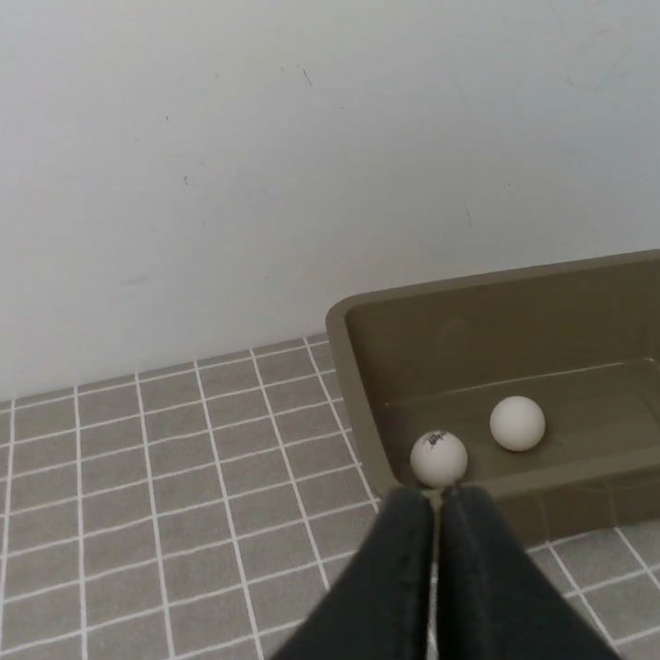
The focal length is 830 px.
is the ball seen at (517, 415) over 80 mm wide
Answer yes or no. no
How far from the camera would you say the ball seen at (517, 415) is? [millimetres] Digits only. 605
